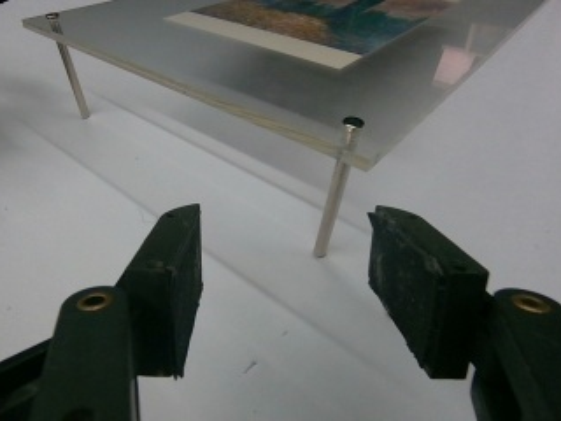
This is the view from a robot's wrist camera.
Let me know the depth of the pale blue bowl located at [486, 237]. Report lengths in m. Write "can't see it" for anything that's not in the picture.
can't see it

how far away is the picture card located at [304, 23] from the camera in this shot
Report lengths in m. Write "can't see it" for anything that's not in the picture.
roughly 0.233 metres

How far off is pixel [114, 44] from whoever took this picture? Report lengths in m.
roughly 0.202 metres

Does the photo show a plate? Reply YES or NO.
YES

